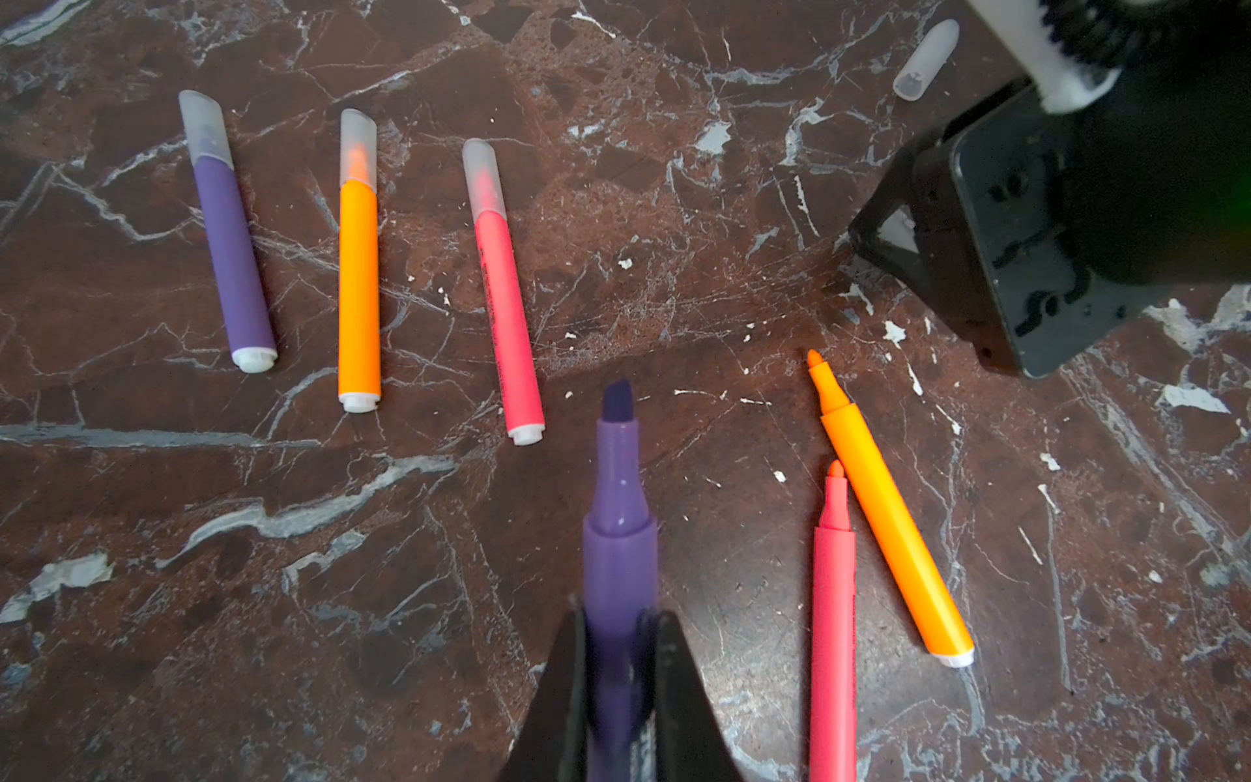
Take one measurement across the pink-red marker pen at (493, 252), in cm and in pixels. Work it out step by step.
Real span: about 13.7 cm
Opposite edges: (473, 138), (529, 444)
Span in pixels = sqrt((529 - 473)^2 + (444 - 138)^2) = 311 px
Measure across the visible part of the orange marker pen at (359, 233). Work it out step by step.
Real span: about 13.8 cm
Opposite edges: (359, 112), (359, 412)
Span in pixels = 412 - 112 = 300 px
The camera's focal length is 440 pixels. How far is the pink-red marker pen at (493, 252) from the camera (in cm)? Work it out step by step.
Depth = focal length * real span / span in pixels = 440 * 13.7 / 311 = 19.4 cm
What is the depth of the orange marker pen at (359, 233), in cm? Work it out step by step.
Depth = focal length * real span / span in pixels = 440 * 13.8 / 300 = 20.2 cm
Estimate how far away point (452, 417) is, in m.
0.194
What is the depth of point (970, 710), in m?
0.170
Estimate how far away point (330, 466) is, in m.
0.189
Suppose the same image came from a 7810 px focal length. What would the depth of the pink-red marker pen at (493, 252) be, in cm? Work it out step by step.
Depth = focal length * real span / span in pixels = 7810 * 13.7 / 311 = 344.0 cm
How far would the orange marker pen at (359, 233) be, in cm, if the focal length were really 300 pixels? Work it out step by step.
Depth = focal length * real span / span in pixels = 300 * 13.8 / 300 = 13.8 cm
